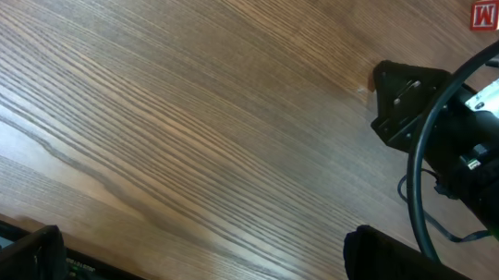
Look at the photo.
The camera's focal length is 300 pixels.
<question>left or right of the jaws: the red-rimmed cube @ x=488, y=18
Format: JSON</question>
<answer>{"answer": "right"}</answer>
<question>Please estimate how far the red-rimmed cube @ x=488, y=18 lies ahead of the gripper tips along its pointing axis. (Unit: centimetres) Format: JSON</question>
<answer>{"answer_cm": 26.8}</answer>
